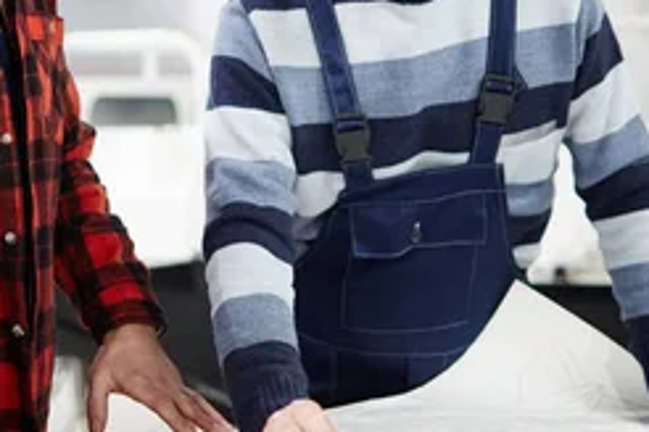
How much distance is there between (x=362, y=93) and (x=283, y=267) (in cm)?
21

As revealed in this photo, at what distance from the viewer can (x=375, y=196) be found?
1.41m

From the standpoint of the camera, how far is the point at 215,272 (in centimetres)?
127

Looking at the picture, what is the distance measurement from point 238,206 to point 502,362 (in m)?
0.35

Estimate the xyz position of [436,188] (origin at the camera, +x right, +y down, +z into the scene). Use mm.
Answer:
(113, -29, 1414)

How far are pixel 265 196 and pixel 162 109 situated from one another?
368 cm

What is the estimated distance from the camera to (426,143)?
1416 mm

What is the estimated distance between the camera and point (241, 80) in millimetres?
1338

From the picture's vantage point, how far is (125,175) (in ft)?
13.5

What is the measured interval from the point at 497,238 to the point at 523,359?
13 cm

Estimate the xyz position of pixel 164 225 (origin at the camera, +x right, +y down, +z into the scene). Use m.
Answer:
(-0.43, 0.02, 3.73)

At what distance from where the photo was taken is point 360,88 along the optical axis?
138 cm

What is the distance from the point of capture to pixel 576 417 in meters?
1.36

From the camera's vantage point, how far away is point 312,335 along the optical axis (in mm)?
1502

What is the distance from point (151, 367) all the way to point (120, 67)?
4.06 meters

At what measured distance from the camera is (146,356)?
4.57 feet

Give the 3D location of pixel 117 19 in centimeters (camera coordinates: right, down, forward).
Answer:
(-82, -77, 539)

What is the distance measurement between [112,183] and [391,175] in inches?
109
